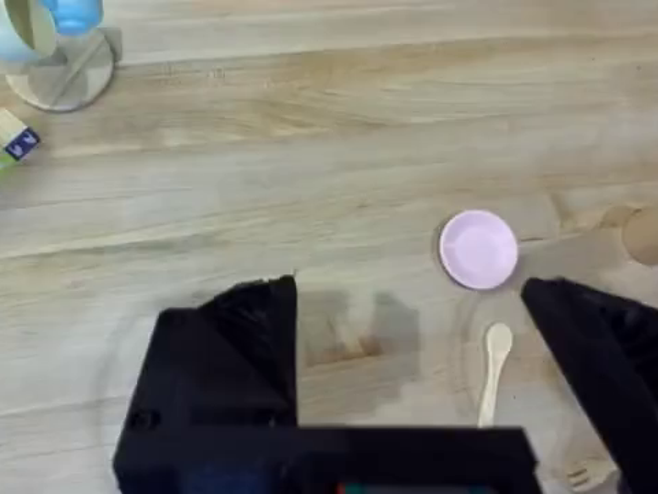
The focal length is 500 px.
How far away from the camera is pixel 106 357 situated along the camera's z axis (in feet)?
1.089

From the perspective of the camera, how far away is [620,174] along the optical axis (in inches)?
18.14

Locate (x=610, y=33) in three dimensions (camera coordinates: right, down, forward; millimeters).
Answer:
(272, -206, 503)

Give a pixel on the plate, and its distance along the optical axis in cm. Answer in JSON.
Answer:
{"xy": [476, 247], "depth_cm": 40.8}

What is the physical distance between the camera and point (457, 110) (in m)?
0.443

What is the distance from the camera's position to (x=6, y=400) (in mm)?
312

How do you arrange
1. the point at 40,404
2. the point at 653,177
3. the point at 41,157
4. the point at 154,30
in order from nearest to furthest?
1. the point at 40,404
2. the point at 41,157
3. the point at 154,30
4. the point at 653,177

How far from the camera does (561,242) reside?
1.411 feet

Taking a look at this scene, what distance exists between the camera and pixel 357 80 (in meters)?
0.430

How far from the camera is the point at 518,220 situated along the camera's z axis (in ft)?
1.401

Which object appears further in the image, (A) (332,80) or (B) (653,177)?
(B) (653,177)

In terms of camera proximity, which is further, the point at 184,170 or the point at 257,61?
the point at 257,61

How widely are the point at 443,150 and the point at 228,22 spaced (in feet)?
0.692

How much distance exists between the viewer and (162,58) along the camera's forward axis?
0.398 meters

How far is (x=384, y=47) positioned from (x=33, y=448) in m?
0.410

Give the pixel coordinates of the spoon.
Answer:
(494, 364)

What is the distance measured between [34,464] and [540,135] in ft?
1.531

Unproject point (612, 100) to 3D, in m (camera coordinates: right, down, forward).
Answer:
(0.261, -0.135, 0.481)

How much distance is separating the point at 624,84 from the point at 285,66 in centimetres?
32.2
